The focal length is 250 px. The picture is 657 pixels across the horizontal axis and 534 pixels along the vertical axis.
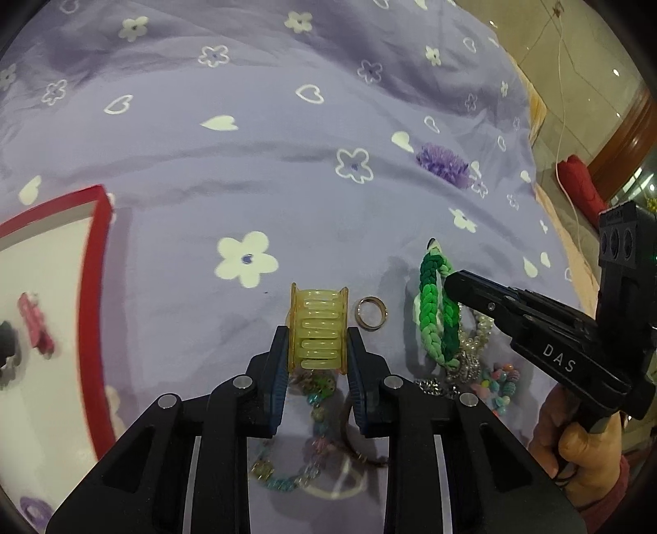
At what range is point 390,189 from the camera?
0.786 feet

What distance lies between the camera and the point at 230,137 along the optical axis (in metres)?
0.204

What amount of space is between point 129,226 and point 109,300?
0.059 m

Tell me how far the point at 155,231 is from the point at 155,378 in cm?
10.2

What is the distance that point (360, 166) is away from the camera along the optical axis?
238 mm

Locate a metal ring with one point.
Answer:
(371, 312)

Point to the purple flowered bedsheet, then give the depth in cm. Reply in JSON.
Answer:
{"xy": [287, 123], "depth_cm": 23.6}

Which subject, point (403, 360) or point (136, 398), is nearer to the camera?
point (136, 398)

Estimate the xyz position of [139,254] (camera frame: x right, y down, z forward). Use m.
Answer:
(-0.123, -0.011, 0.144)

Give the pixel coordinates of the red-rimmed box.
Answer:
(93,263)

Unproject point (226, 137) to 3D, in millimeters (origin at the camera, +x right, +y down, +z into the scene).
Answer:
(-84, -124, 203)

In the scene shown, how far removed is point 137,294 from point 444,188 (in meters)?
0.321

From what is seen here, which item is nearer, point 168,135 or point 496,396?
point 496,396

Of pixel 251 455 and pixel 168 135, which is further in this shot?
pixel 168 135

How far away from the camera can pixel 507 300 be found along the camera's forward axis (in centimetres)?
11.7

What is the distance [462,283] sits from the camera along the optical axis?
0.149m

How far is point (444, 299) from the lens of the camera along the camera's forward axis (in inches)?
6.31

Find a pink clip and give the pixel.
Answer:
(35, 322)

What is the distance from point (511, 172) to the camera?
0.464m

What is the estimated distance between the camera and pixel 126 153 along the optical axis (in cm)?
16.8

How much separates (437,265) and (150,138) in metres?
0.275
